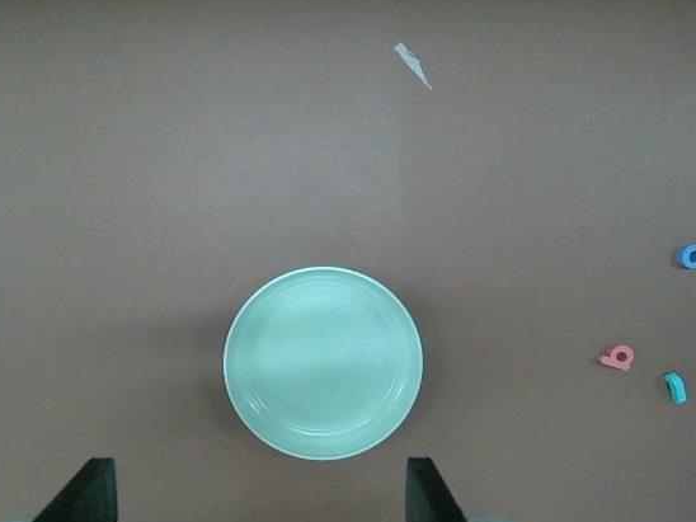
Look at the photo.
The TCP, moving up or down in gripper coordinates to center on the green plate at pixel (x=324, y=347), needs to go 3.4 centimeters down.
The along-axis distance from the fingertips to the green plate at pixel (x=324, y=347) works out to 33.8 centimeters.
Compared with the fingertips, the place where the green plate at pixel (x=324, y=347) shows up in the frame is higher.
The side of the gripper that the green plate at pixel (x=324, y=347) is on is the right.
